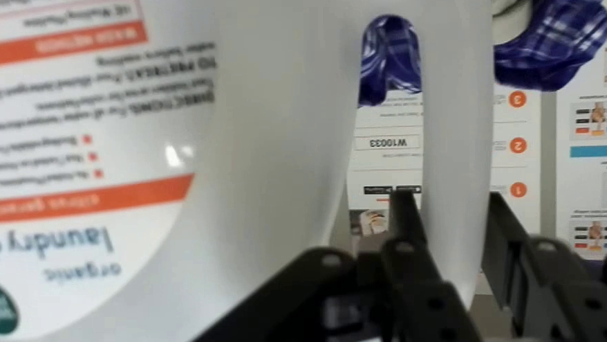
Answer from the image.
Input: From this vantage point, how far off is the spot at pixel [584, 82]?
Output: Around 0.919 meters.
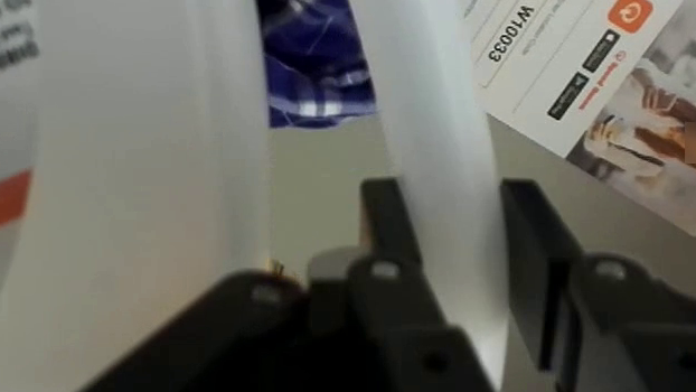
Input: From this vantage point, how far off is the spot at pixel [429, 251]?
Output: Around 0.154 meters.
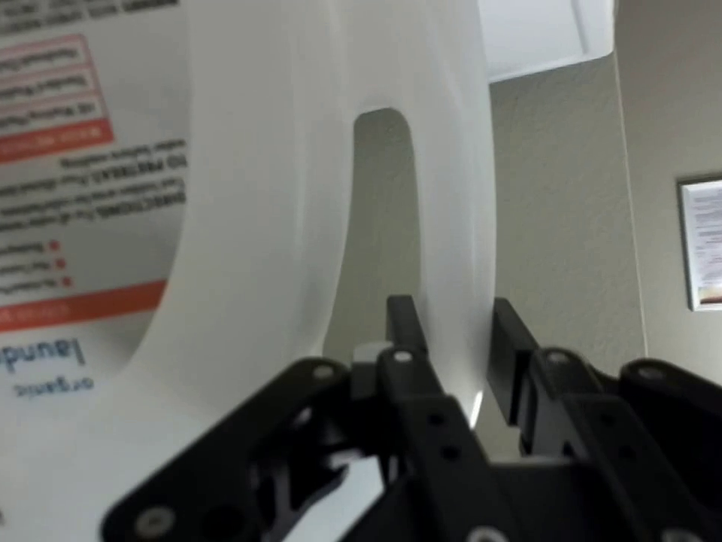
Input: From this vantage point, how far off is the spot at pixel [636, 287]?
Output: Around 0.913 meters.
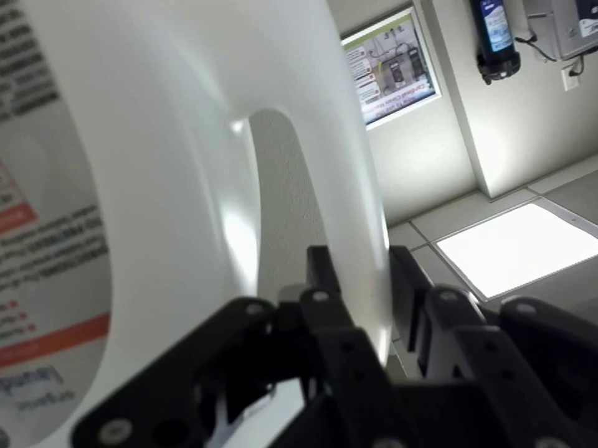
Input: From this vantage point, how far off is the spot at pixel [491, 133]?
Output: Around 2.488 meters.
